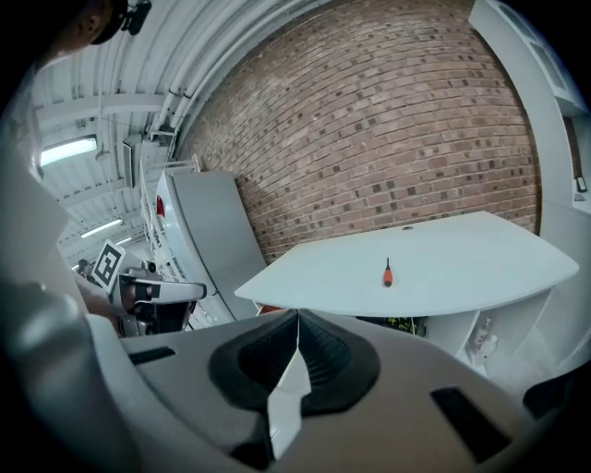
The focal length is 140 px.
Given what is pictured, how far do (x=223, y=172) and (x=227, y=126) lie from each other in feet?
1.661

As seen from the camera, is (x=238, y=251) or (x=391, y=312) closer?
(x=391, y=312)

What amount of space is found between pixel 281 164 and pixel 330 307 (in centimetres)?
94.1

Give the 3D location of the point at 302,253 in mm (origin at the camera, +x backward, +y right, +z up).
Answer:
(-833, 29, -82)

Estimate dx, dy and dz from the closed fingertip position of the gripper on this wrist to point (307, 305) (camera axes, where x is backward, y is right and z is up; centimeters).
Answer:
(-27.9, 3.4, -13.8)

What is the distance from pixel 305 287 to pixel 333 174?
67.1cm

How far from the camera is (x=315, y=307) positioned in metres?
0.366

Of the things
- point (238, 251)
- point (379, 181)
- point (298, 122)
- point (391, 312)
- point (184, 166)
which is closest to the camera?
point (391, 312)

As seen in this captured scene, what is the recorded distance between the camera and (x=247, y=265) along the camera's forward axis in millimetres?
1087

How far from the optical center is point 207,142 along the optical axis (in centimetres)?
121.3

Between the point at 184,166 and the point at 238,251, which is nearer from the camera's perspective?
the point at 238,251

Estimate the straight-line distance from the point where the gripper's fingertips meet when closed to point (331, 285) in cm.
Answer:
36.8

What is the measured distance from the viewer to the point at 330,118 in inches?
25.93

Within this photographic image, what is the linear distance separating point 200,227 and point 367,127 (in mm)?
1178

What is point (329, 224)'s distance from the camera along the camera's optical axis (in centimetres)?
90.8

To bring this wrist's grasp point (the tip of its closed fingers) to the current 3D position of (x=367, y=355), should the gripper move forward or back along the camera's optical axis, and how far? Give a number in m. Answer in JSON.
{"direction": "back", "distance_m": 0.058}

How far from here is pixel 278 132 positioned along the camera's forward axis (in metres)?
0.835

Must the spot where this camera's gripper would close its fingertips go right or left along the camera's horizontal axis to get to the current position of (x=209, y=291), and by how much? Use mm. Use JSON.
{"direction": "left", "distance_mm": 581}

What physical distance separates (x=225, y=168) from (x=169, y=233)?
791mm

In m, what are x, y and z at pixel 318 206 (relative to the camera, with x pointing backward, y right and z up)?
(-0.902, 0.136, 0.223)

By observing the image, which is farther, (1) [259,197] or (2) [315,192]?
(1) [259,197]

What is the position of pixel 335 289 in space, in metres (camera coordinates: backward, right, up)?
(-0.409, 0.117, -0.153)

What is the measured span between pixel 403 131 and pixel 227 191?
1.248 metres

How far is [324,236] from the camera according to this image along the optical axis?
37.60 inches

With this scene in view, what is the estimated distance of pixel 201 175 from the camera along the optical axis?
0.851 meters

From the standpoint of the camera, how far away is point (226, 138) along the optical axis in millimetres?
1064

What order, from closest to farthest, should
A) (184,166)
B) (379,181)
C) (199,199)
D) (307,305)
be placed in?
(307,305) < (379,181) < (199,199) < (184,166)
